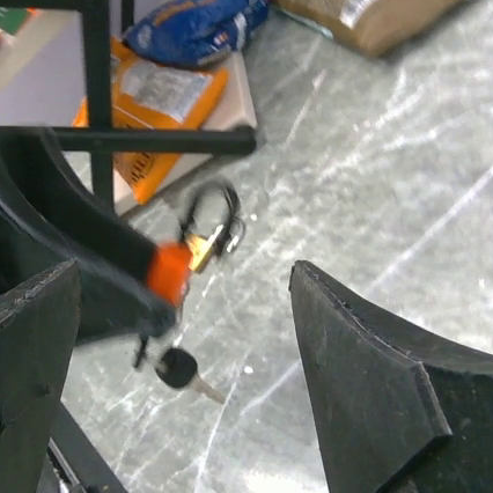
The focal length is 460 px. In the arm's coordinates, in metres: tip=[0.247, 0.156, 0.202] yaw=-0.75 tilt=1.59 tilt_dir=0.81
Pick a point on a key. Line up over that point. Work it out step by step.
Key: pixel (176, 368)
Where the gripper would land: (413, 416)
Error right in the image ~ -0.091 m
Error up in the image ~ 0.019 m
Image right, in the arm's axes = (cos(yaw), sin(yaw)) = (cos(-0.75), sin(-0.75)) = (0.732, -0.682)
Image up, in the arm's axes = (-sin(yaw), cos(yaw)) = (0.682, 0.732)
Move = error right * image right + error up * image up = -0.091 * (0.732, -0.682) + 0.019 * (0.682, 0.732) = (-0.054, 0.076) m
Target = tip + move = (0.247, 0.156) + (-0.054, 0.076) = (0.193, 0.232) m
Length of the move = sqrt((-0.054)**2 + 0.076**2) = 0.093 m
Already lined up (within 0.02 m)? 0.093 >= 0.02, so no
